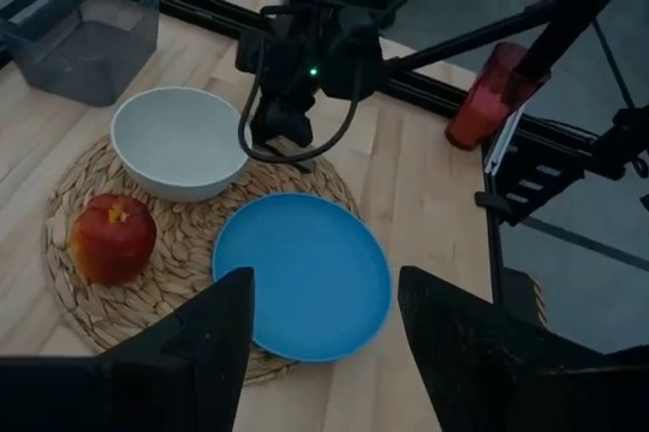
Input: If the frame stays fixed, which way must the picture move to put the apple in the centre, left or right?
Output: Right.
Input: Drag the apple horizontally toward the nearest side edge of the frame. Which of its sides is at the front, right or left?
Output: Left.
